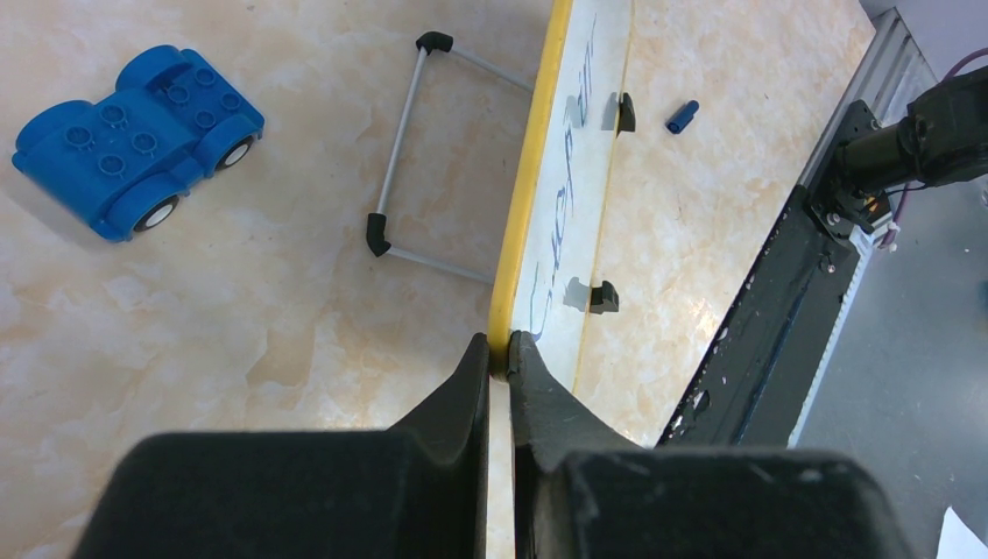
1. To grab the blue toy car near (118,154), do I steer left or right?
left
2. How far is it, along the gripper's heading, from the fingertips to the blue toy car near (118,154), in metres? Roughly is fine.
approx. 0.10 m
